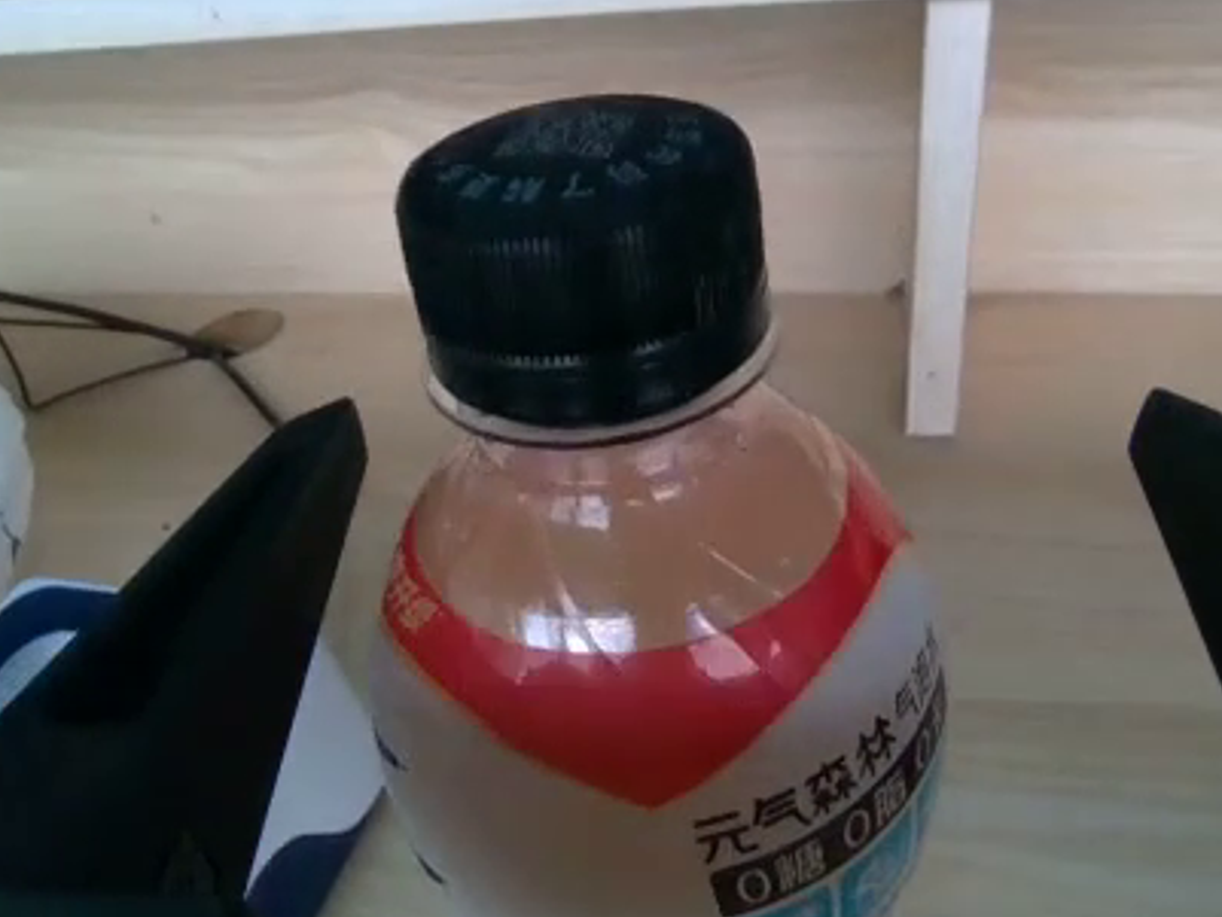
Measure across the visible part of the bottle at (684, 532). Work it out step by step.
Real size ≈ 4.8 cm
Opposite edges: (402, 528), (905, 536)
Apparent size = √((905 − 402)² + (536 − 528)²) = 503 px
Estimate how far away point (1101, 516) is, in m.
0.326
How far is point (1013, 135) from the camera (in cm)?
40.1
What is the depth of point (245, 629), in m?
0.086
